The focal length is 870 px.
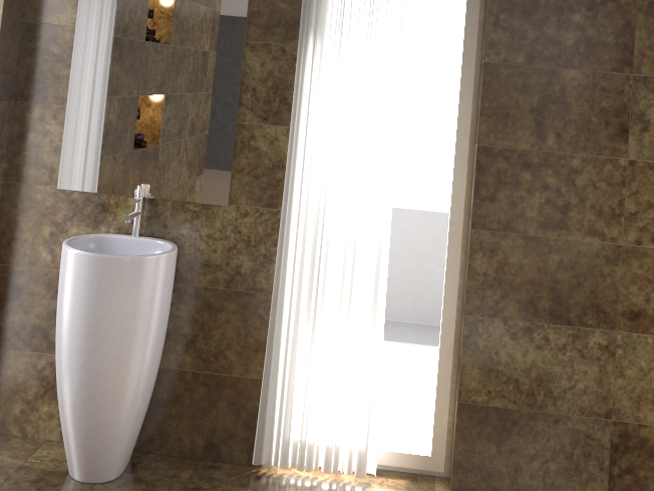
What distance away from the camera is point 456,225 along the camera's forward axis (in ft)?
12.8

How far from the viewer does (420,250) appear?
6.44 metres

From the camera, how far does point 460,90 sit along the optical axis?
3.79 m

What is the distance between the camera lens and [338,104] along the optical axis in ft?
12.2

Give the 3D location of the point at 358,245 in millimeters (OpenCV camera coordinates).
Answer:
(136, -4, 3853)

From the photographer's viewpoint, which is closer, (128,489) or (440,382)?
(128,489)

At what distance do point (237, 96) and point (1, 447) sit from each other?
1748 millimetres

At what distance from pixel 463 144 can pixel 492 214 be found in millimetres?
325

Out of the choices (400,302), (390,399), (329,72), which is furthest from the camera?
(400,302)

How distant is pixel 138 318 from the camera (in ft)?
11.8

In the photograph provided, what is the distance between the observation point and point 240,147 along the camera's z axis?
3.84 metres

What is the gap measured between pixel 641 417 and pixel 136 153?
240 cm

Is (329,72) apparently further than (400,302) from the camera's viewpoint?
No

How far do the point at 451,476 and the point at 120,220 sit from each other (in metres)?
1.77

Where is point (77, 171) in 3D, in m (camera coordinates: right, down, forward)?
(-1.10, -0.33, 3.92)

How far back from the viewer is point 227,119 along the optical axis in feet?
12.5

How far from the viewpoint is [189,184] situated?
388cm

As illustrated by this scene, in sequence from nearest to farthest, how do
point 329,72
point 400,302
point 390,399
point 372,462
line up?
point 329,72, point 372,462, point 390,399, point 400,302

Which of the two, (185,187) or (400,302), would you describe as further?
(400,302)

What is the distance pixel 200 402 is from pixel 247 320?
1.30 feet

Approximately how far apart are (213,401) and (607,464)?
1.66 metres

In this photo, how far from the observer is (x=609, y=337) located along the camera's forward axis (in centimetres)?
382

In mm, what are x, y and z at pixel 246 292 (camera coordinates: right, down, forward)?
(-346, 189, 3943)
